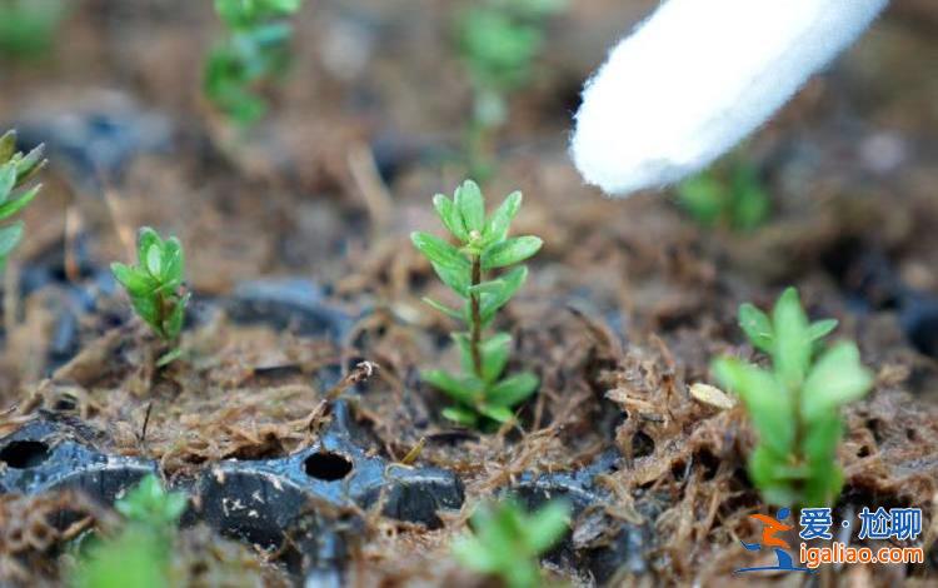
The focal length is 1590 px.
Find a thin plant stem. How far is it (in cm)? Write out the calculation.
Location: (475, 318)
Endpoints: (475, 255), (475, 374)
Span in the image = 374 − 255 = 119 px
Real span ≈ 1.4 cm
Distance = focal length × real span / span in the image = 1590 × 1.4 / 119 = 18.7 cm
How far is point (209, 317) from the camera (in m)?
0.204
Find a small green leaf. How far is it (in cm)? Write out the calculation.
Location: (761, 402)
Endpoints: (727, 358), (791, 449)
Span in the image = √((791 − 727)² + (449 − 358)²) = 111 px
Real span ≈ 1.1 cm
Distance = focal length × real span / span in the image = 1590 × 1.1 / 111 = 15.8 cm
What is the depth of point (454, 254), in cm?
17.7
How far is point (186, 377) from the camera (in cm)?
19.2
